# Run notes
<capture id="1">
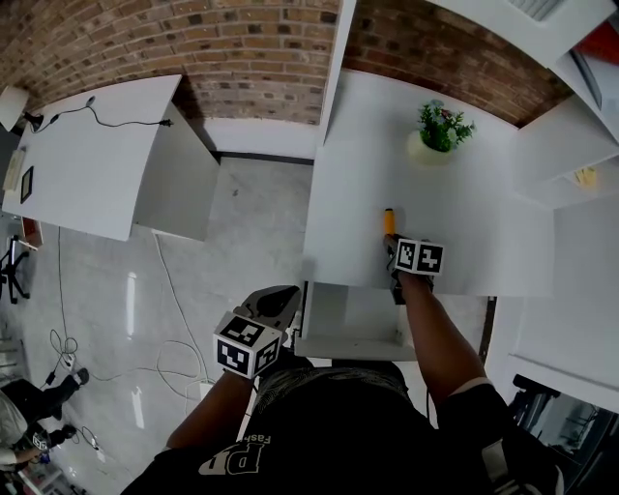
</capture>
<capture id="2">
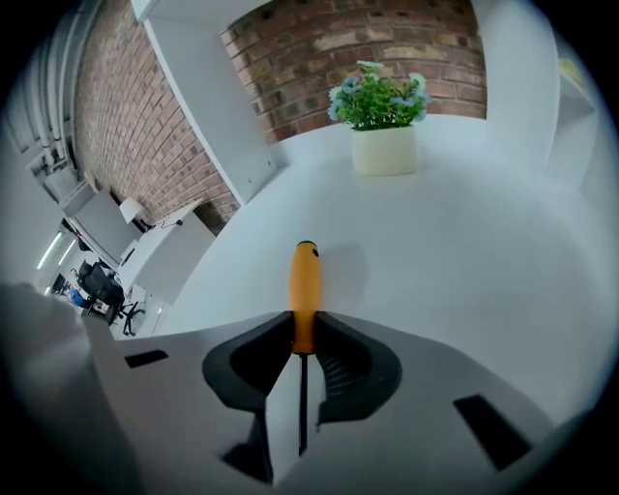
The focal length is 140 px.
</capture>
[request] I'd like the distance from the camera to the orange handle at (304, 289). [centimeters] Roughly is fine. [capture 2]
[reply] about 11 cm
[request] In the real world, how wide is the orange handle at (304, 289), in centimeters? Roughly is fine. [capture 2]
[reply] about 3 cm
